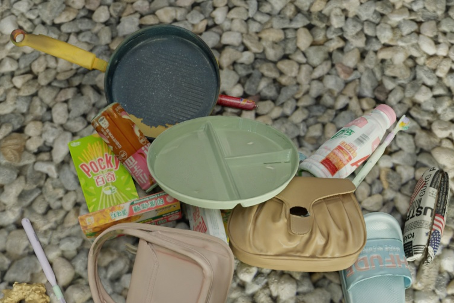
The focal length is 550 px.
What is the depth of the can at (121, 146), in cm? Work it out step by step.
Endpoints: (99, 112), (156, 185)
True size ≈ 15.0 cm
Apparent size = √((156 − 99)² + (185 − 112)²) = 93 px
Distance from the camera = focal length × true size ÷ apparent size = 550 × 15.0 ÷ 93 = 88.7 cm
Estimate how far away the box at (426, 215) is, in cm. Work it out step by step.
Endpoints: (437, 168), (415, 261)
True size ≈ 15.3 cm
Apparent size = √((437 − 415)² + (261 − 168)²) = 96 px
Distance from the camera = focal length × true size ÷ apparent size = 550 × 15.3 ÷ 96 = 87.7 cm
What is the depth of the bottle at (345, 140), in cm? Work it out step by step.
Endpoints: (314, 176), (393, 109)
True size ≈ 17.3 cm
Apparent size = √((393 − 314)² + (176 − 109)²) = 104 px
Distance from the camera = focal length × true size ÷ apparent size = 550 × 17.3 ÷ 104 = 91.5 cm
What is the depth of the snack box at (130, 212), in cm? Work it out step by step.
Endpoints: (81, 230), (180, 202)
True size ≈ 16.2 cm
Apparent size = √((180 − 81)² + (230 − 202)²) = 103 px
Distance from the camera = focal length × true size ÷ apparent size = 550 × 16.2 ÷ 103 = 86.5 cm
